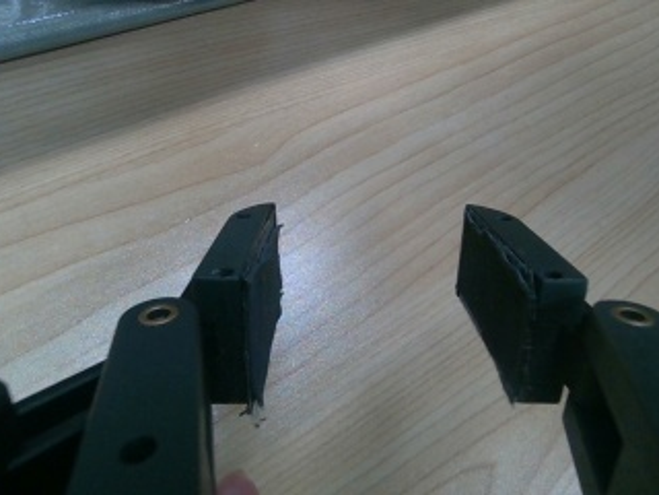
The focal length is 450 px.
Between the spot at pixel (139, 298) and the spot at pixel (575, 100), the more distant from the lens is the spot at pixel (575, 100).
From the camera's viewpoint, the closer of the spot at pixel (83, 448) and the spot at pixel (530, 298) is the spot at pixel (83, 448).
In this image, the depth of the spot at pixel (237, 430) is roughly 11.8 cm.
The distance from the camera to the spot at pixel (258, 281) is 8.6 cm.
Measured in 3D, the distance from the spot at pixel (575, 100) to the spot at pixel (139, 298) is 21.1 cm.
The spot at pixel (258, 281) and the spot at pixel (534, 425) are 10.3 cm apart.
